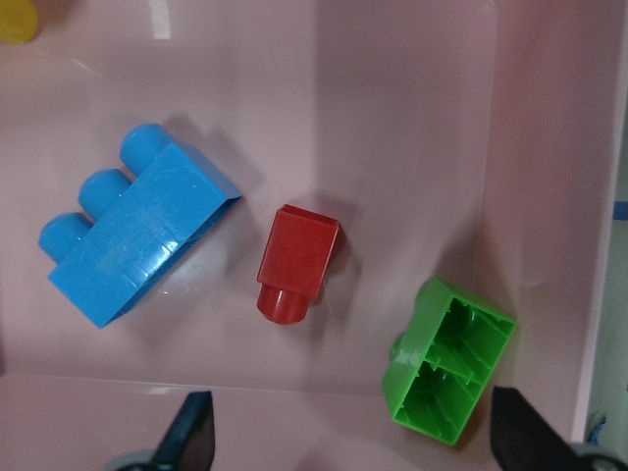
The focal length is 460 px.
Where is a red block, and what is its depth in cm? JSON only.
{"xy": [299, 245], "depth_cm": 21.9}
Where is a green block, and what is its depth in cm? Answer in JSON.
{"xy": [445, 357], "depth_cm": 20.7}
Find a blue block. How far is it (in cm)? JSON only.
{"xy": [149, 220], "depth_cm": 22.0}
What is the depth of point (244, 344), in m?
0.261
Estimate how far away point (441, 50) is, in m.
0.236
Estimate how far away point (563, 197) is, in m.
0.170
